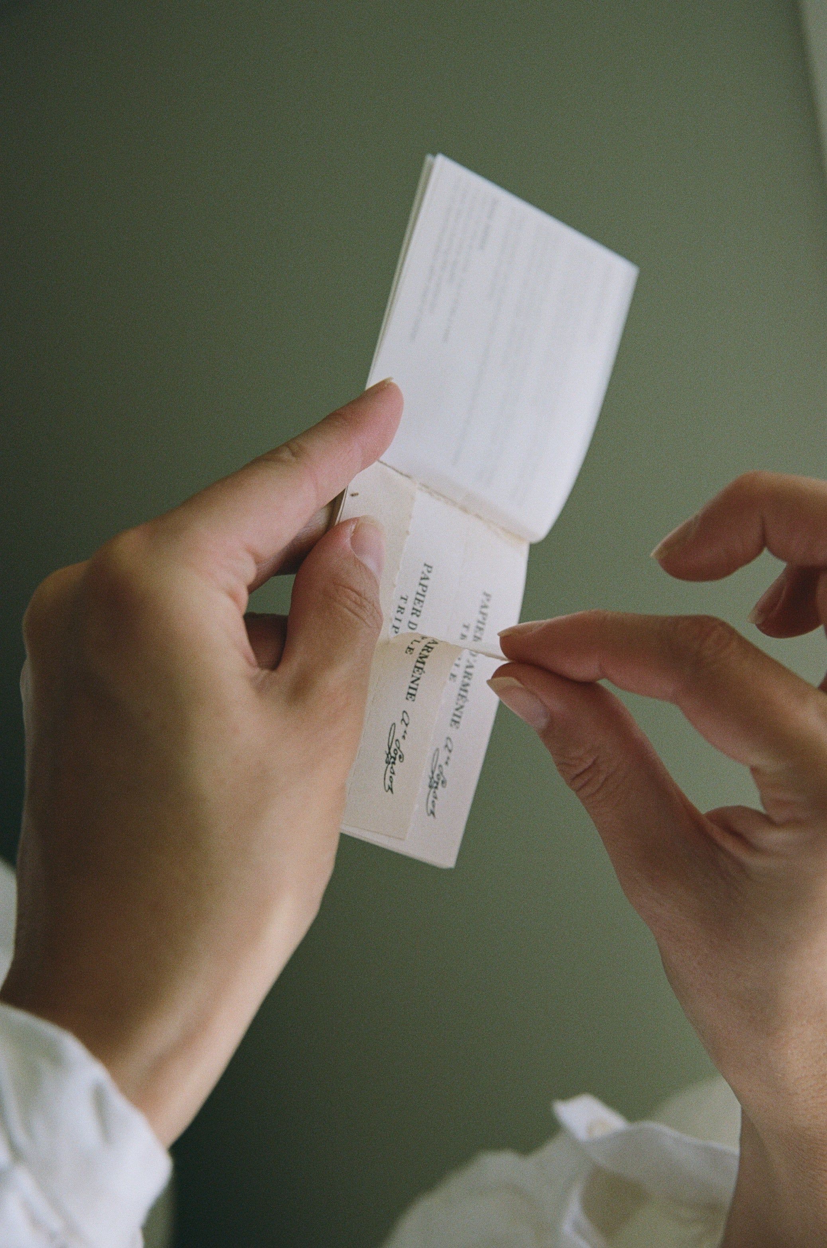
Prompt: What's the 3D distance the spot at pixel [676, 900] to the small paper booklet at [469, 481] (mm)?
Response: 88mm

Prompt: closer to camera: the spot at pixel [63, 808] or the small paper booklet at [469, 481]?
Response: the spot at pixel [63, 808]

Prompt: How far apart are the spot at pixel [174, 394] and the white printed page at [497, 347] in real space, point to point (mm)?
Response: 89mm

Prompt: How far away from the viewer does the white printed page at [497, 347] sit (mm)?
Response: 216mm

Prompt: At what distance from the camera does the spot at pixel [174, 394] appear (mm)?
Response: 263mm

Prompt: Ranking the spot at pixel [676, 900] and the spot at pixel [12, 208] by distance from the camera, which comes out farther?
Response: the spot at pixel [12, 208]

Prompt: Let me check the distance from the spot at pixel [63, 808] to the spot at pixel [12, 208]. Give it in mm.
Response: 181mm

